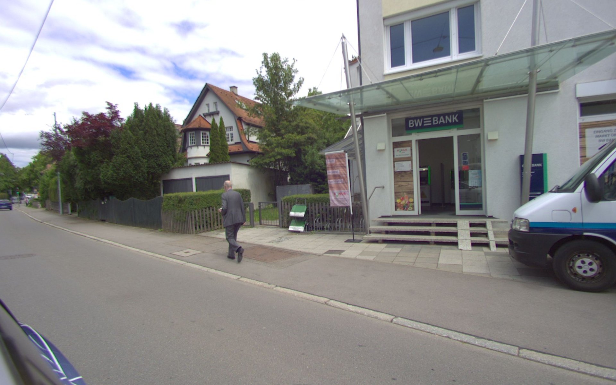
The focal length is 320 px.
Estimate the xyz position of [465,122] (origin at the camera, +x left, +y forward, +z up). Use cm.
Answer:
(-442, 871, 182)

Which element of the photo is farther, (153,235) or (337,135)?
(337,135)

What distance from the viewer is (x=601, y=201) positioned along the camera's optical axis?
13.0ft

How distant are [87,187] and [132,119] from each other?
15.9 ft

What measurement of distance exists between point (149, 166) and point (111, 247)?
8.37m

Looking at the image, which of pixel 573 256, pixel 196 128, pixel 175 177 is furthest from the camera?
pixel 196 128

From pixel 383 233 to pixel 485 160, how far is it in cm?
446

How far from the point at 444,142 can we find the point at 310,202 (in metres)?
6.59

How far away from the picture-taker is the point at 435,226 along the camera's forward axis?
875 cm

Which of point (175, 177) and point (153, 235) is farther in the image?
point (175, 177)

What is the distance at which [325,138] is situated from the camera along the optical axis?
2255 cm

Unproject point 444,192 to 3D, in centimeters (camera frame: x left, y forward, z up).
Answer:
(-582, 1316, -3)

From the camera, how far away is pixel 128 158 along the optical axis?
1612 centimetres

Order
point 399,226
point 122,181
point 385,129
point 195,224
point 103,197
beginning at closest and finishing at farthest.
point 399,226
point 385,129
point 195,224
point 122,181
point 103,197

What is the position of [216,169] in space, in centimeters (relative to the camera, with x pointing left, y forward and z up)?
(457, 1693, 111)

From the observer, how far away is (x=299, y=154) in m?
18.8

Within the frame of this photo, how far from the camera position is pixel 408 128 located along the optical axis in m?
9.14

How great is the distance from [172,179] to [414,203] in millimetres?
14090

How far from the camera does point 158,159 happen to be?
17294 millimetres

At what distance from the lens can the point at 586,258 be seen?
4050 millimetres

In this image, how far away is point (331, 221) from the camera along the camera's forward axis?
10201 millimetres

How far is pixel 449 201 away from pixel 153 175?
1515 centimetres

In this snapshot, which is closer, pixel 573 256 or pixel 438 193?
pixel 573 256
